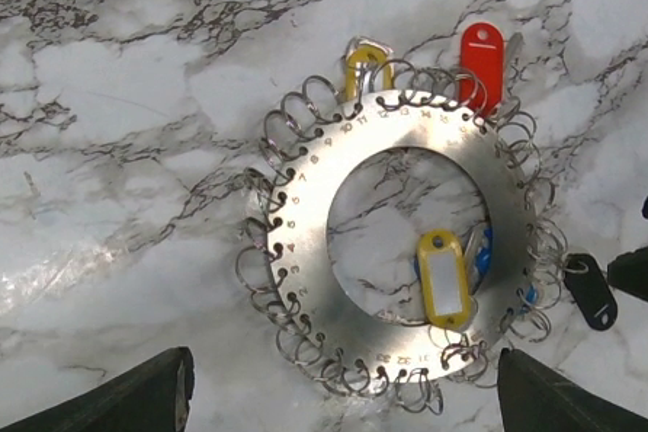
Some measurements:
- nearer jaws the red tag at (481, 44) vs the yellow tag at (442, 268): yellow tag
